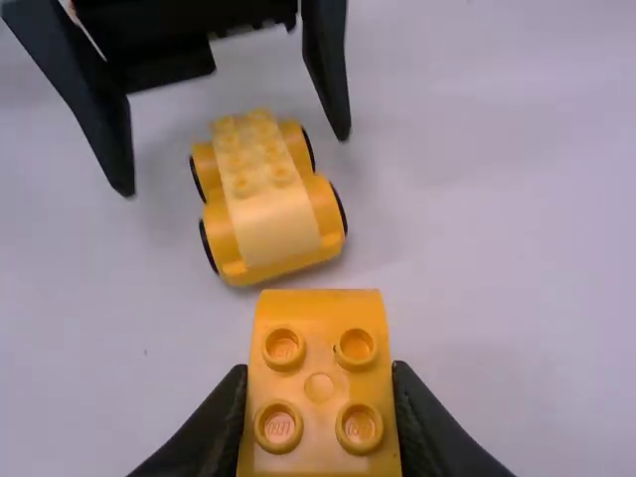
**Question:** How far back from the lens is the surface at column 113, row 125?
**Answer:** Estimated at 0.16 meters.

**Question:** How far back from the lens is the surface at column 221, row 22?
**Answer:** Estimated at 0.19 meters.

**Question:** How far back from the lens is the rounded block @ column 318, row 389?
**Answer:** Estimated at 0.08 meters.

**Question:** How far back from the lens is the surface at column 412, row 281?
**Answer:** Estimated at 0.17 meters.

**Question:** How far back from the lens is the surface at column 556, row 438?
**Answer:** Estimated at 0.12 meters.

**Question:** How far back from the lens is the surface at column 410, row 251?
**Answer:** Estimated at 0.18 meters.

